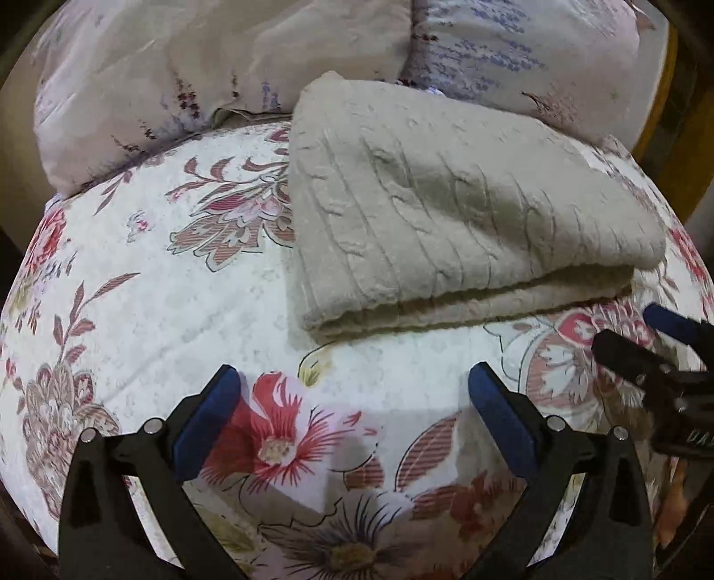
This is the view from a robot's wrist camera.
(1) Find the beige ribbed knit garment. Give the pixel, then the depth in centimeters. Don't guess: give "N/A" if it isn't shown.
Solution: (446,210), 13.7 cm
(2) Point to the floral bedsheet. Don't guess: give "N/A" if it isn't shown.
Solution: (156,290)
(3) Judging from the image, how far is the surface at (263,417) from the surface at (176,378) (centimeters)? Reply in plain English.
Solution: It comes to 5.7 cm.
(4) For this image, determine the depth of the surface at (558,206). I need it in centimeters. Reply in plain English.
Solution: Estimated at 12.6 cm.
